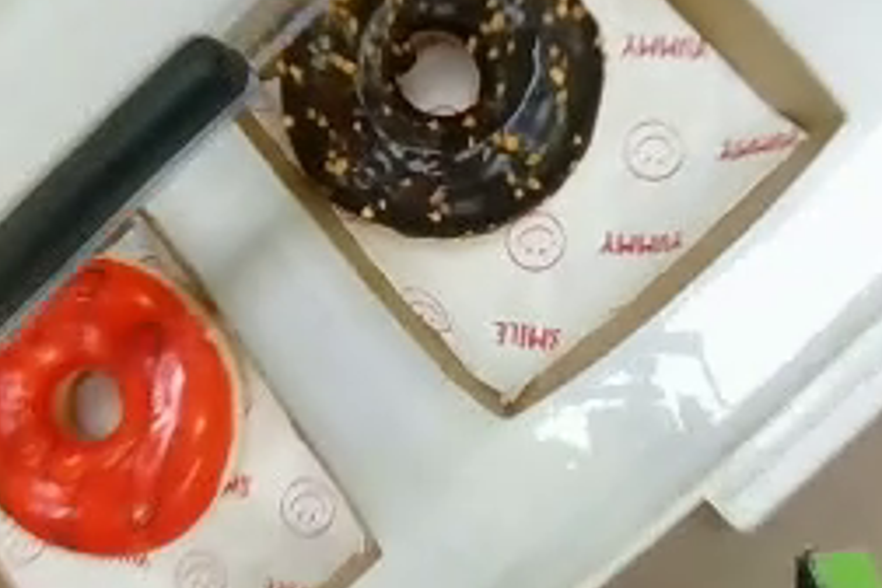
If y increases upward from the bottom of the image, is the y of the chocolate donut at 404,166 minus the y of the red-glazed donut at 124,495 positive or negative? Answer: Positive
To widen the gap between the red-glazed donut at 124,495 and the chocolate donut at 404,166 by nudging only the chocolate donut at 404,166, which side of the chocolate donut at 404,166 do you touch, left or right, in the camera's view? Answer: Left
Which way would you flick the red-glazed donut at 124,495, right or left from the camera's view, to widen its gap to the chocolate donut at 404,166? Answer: Left
